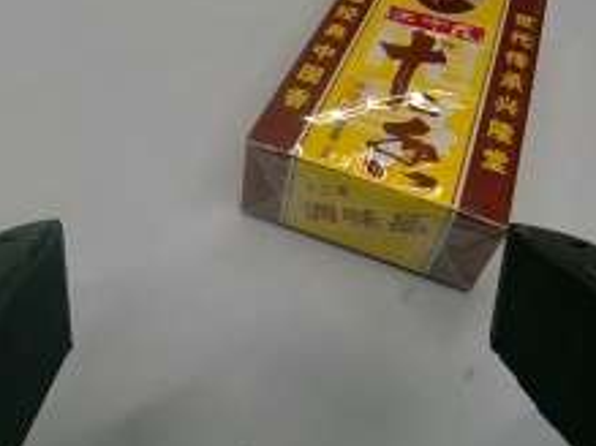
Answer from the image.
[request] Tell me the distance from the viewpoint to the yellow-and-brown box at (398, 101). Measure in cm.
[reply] 14.7 cm
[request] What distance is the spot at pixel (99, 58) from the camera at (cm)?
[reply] 18.2 cm
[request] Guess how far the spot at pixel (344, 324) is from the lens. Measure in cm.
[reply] 13.3 cm
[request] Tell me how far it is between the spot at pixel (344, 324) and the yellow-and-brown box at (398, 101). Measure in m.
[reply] 0.055 m
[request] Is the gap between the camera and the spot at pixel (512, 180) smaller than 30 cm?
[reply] yes
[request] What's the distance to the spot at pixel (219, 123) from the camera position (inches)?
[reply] 6.7 in
